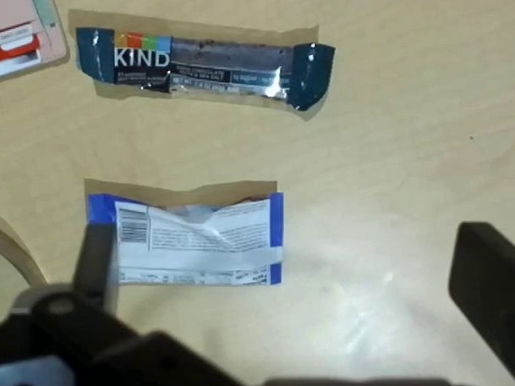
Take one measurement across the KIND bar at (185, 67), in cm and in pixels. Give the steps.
Actual size ~ 15.9 cm
Edge pixels: (78, 60), (329, 78)
Size in the image = sqrt((329 - 78)**2 + (78 - 60)**2) = 252 px
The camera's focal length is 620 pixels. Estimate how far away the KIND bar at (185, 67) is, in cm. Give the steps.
Distance = focal length * actual size / size in the image = 620 * 15.9 / 252 = 39.1 cm
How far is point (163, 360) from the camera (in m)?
0.092
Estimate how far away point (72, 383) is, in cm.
11.2
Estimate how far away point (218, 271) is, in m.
0.439
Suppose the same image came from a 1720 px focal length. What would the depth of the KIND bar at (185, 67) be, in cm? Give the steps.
Distance = focal length * actual size / size in the image = 1720 * 15.9 / 252 = 108.5 cm
